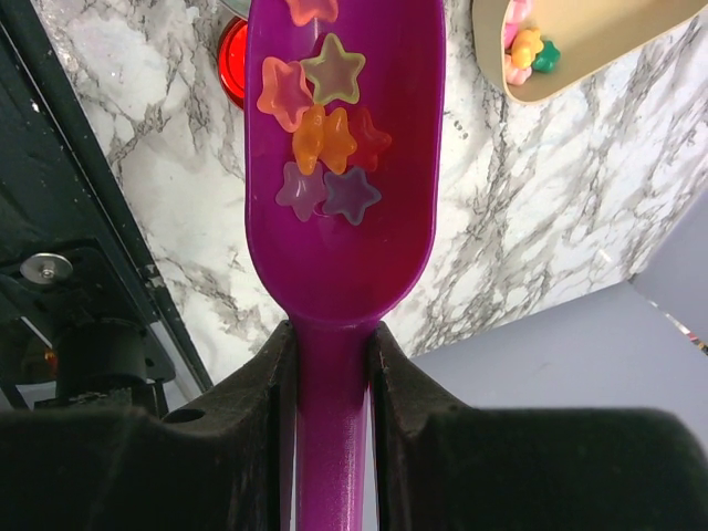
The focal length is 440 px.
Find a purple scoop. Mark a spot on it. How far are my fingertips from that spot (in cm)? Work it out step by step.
Where the fingertips would meet: at (340, 325), depth ~ 14.9 cm
Purple scoop: at (335, 273), depth ~ 13.5 cm
Ahead = object depth - fingertip depth = 13.5 - 14.9 = -1.4 cm
Right of the fingertips ~ -0.1 cm
Down from the fingertips ~ -1.8 cm
Total distance = sqrt(ahead**2 + right**2 + down**2) = sqrt((-1.4)**2 + (-0.1)**2 + (-1.8)**2) = 2.3 cm
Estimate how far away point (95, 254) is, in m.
0.317
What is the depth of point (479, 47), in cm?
29.9
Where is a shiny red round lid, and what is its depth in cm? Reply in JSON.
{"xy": [232, 50], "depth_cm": 24.8}
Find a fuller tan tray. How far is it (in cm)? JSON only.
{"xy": [593, 32], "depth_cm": 33.2}
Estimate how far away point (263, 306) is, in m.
0.436
